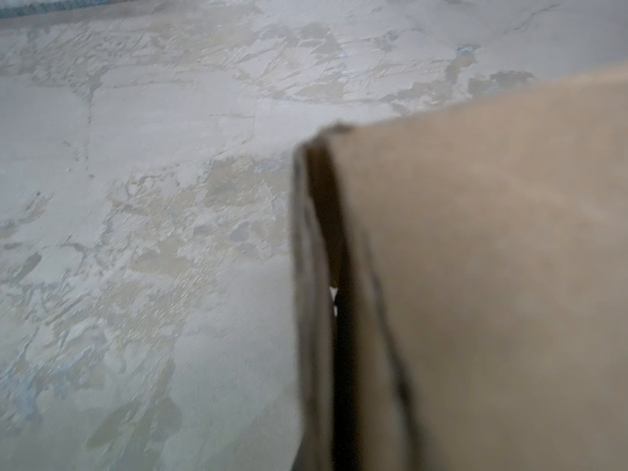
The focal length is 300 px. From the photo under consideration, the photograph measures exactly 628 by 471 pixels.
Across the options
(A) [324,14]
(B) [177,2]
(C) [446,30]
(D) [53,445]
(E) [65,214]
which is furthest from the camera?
(B) [177,2]

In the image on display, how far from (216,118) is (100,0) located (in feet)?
0.769

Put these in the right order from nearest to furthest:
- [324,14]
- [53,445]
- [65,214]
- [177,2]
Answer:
1. [53,445]
2. [65,214]
3. [324,14]
4. [177,2]

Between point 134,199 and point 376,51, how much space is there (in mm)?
233

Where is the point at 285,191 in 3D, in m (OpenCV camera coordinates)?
(-0.020, -0.030, 0.218)

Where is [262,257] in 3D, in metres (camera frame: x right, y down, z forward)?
(-0.033, 0.013, 0.199)

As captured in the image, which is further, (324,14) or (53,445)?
(324,14)

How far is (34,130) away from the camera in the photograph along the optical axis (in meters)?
0.266

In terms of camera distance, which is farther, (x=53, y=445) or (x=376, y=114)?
(x=376, y=114)

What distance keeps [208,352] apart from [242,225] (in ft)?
0.254

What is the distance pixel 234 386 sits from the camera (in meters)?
0.170

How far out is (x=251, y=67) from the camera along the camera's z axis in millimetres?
275

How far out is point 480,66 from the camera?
25.1 centimetres

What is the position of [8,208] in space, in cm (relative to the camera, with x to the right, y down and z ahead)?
(-22.1, -1.8, 23.5)

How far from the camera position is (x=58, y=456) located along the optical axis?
0.544ft

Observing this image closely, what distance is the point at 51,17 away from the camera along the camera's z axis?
1.096ft

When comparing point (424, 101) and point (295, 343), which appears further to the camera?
point (424, 101)

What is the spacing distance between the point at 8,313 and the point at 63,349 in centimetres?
4.8

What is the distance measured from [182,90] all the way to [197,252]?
0.148 metres

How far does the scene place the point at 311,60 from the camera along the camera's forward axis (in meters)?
0.272

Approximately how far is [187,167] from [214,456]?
179 mm

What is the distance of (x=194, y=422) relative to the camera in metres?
0.165

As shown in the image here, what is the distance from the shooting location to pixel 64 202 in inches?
9.15
